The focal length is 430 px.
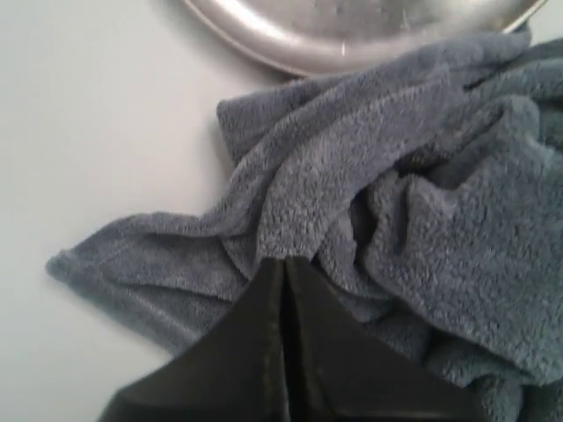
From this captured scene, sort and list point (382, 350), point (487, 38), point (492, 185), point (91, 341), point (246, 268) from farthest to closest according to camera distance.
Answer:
1. point (91, 341)
2. point (246, 268)
3. point (487, 38)
4. point (492, 185)
5. point (382, 350)

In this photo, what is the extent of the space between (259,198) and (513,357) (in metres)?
0.142

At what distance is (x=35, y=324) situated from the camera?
30.5cm

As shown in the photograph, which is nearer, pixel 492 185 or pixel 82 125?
pixel 492 185

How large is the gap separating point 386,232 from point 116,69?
0.188 metres

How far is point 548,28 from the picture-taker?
251 mm

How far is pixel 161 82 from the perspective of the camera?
26.8cm

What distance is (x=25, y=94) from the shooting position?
273 millimetres

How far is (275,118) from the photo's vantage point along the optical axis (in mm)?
229

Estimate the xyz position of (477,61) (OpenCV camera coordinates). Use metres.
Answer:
(0.097, -0.064, 0.214)

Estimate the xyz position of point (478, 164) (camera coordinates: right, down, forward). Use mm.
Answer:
(88, -12, 195)

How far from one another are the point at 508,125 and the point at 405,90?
48mm

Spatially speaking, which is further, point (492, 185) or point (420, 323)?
point (420, 323)

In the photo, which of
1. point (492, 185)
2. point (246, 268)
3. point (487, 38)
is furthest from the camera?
point (246, 268)

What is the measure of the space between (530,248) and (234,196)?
0.145 m

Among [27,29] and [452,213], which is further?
[27,29]

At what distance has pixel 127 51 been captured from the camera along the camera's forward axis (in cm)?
26.5

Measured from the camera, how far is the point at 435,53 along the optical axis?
0.201 meters

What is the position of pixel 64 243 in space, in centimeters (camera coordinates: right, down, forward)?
(-14.4, 3.5, 29.1)

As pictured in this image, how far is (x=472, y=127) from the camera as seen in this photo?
0.697 ft

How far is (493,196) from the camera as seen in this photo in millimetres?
186

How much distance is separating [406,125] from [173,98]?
0.144 m

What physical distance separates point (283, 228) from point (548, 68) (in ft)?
0.505
